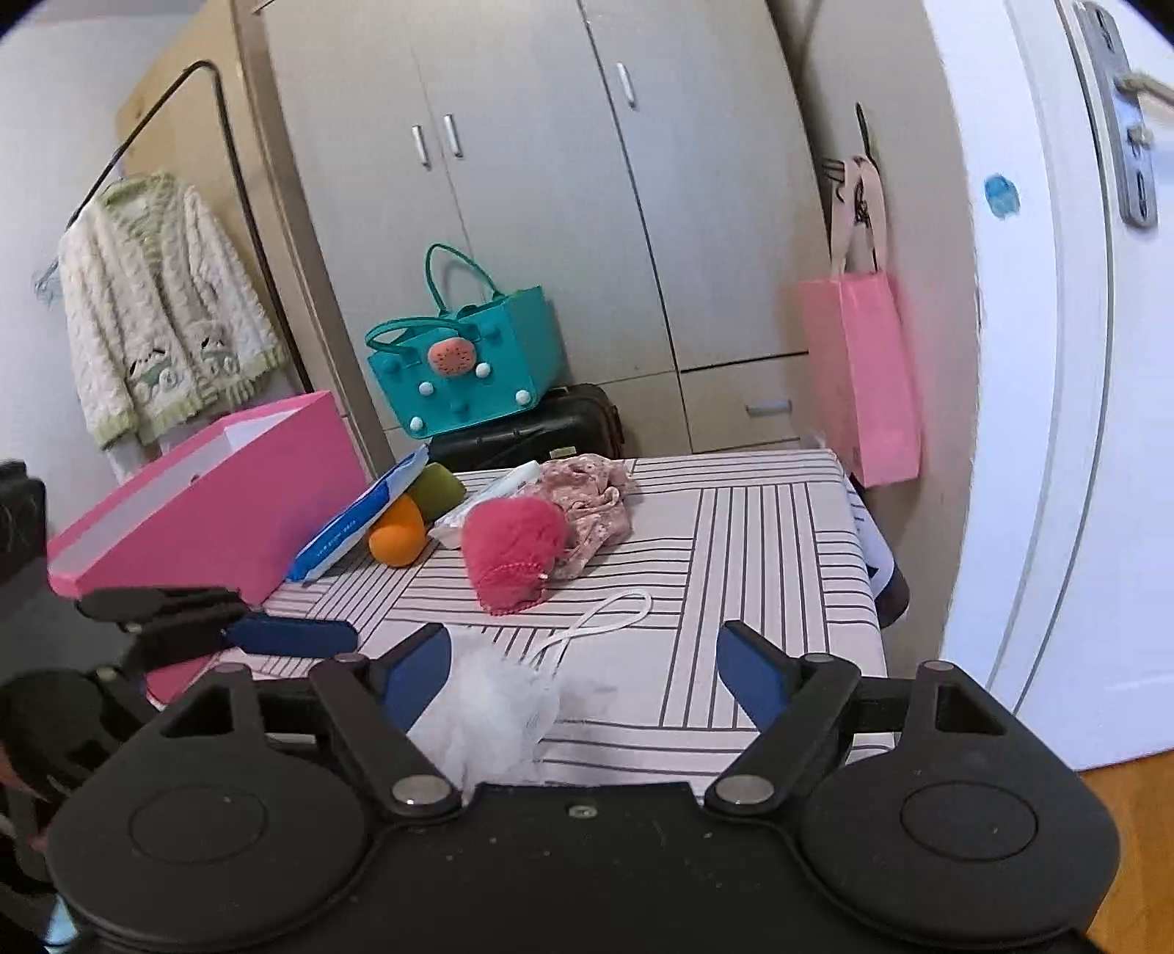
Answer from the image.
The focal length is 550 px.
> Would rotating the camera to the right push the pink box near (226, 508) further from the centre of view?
Yes.
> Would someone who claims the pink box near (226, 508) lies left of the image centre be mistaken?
No.
